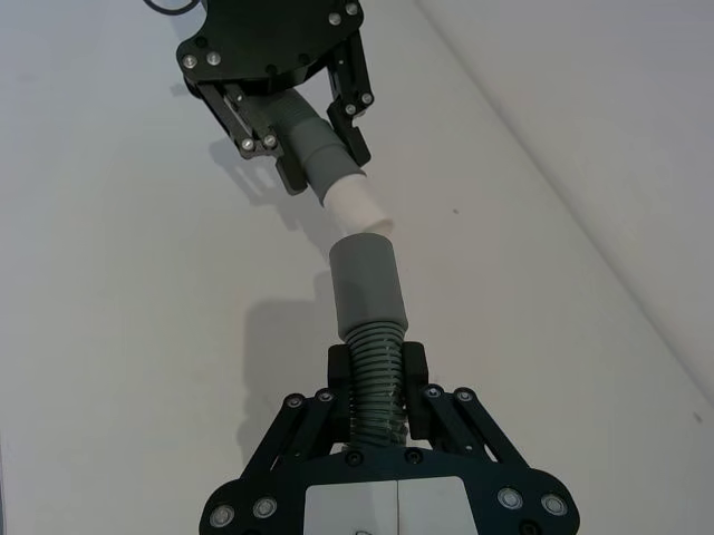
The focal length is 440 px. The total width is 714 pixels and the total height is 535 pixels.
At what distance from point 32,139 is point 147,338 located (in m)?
0.142

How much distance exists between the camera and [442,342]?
28.8 cm

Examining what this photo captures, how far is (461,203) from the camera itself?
1.156 ft

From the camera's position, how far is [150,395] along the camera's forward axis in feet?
0.702

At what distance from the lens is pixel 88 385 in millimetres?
208

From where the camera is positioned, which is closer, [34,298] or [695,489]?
[34,298]

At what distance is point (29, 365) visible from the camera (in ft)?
0.674

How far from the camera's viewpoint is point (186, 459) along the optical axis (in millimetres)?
207

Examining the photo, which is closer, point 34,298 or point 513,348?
point 34,298

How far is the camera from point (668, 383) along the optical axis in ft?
1.103

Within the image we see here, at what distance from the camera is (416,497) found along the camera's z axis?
0.328ft

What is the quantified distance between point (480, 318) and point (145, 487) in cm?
22.1

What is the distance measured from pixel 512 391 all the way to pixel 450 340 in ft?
0.178

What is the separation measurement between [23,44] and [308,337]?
0.868 ft

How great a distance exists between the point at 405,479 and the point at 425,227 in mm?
239

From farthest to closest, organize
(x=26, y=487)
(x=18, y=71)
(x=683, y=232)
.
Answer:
(x=683, y=232)
(x=18, y=71)
(x=26, y=487)

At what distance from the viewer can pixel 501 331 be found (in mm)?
307

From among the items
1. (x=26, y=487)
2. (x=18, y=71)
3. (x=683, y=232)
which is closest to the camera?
(x=26, y=487)

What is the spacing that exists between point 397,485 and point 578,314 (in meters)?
0.285

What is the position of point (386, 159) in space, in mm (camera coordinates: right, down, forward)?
(22, -86, 350)

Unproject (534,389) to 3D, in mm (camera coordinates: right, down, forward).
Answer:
(119, 83, 295)

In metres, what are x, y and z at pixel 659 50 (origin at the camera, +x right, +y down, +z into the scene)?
(0.268, -0.193, 0.386)

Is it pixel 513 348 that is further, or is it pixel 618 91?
pixel 618 91
